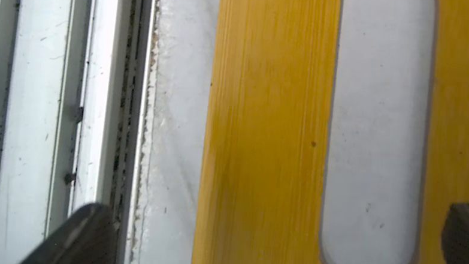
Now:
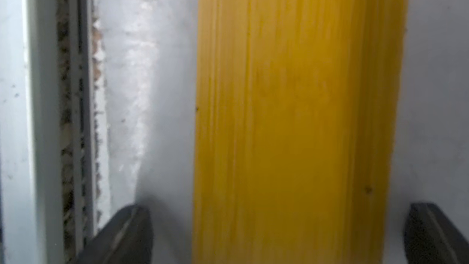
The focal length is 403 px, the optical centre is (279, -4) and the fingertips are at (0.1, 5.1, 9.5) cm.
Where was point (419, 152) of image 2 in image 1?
[347, 125]
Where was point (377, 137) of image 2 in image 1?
[319, 109]
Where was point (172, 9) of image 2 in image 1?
[201, 24]
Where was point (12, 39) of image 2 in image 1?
[103, 39]
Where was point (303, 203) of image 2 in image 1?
[272, 151]
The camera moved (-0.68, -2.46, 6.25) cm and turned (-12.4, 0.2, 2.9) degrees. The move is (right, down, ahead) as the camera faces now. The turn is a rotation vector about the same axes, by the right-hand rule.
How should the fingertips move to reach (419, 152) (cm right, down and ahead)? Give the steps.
Same point in image 1: (347, 125)
Lens distortion: small
With the camera's turn undone = (347, 125) rotated by (12.4, -0.2, -2.9) degrees = (347, 30)
Shift in y = 30 - 152 = -122 px
Pixels from centre = 30 - (-4) = 34 px
Depth = (focal length * move down - pixels from centre * move ahead) / shift = (403 * (-2.46) - 34 * 6.25) / (-122) = (-991.38 - 212.5) / (-122) = -1203.88 / (-122) = 9.9 cm
Right of the camera ≈ 3.4 cm
Down from the camera ≈ 3.5 cm
Offset = (right, down, depth) - fingertips = (3.4, 3.5, 9.9) - (0.1, 5.1, 9.5) = (3.3, -1.6, 0.4) cm
Would closing now pinch that exact spot? maybe
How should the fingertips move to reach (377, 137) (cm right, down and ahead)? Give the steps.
Same point in image 1: (319, 109)
Lens distortion: small
With the camera's turn undone = (319, 109) rotated by (12.4, -0.2, -2.9) degrees = (319, 17)
Shift in y = 17 - 137 = -120 px
Pixels from centre = 17 - (-4) = 21 px
Depth = (focal length * move down - pixels from centre * move ahead) / shift = (403 * (-2.46) - 21 * 6.25) / (-120) = (-991.38 - 131.25) / (-120) = -1122.63 / (-120) = 9.4 cm
Right of the camera ≈ 2.3 cm
Down from the camera ≈ 3.0 cm
Offset = (right, down, depth) - fingertips = (2.3, 3.0, 9.4) - (0.1, 5.1, 9.5) = (2.2, -2.1, -0.1) cm
Would closing now pinch that exact spot? no
